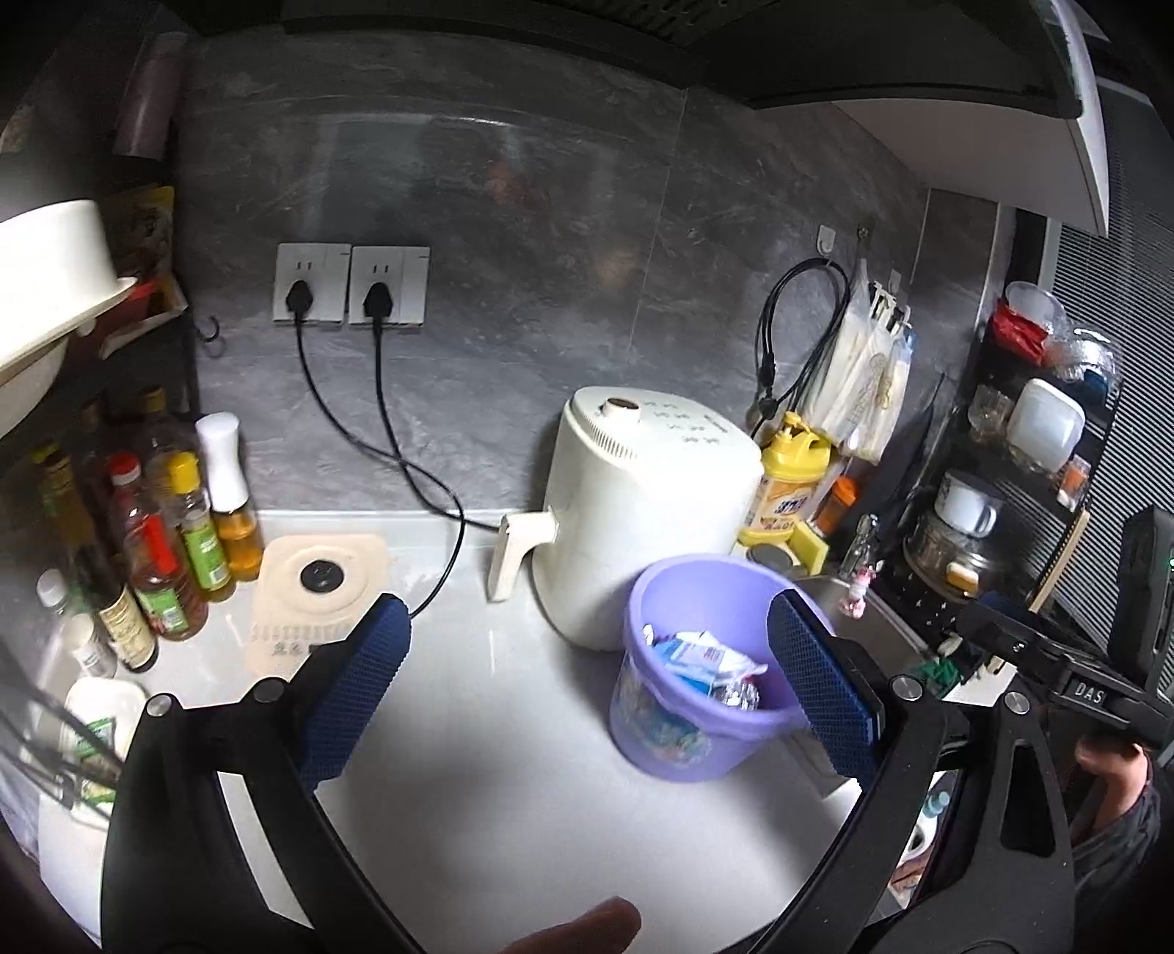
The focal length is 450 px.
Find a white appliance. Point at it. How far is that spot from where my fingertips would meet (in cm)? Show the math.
Where the fingertips would meet: pixel (584, 589), depth ≈ 13.1 cm
White appliance: pixel (646, 507), depth ≈ 40.3 cm
Ahead = object depth - fingertip depth = 40.3 - 13.1 = 27.2 cm
Right of the fingertips ≈ 5.5 cm
Down from the fingertips ≈ -0.3 cm
Total distance = √(ahead² + right² + down²) = √(27.2² + 5.5² + (-0.3)²) = 27.8 cm
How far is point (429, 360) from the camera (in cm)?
49.0
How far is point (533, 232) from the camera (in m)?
0.455
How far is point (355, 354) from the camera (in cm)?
45.2
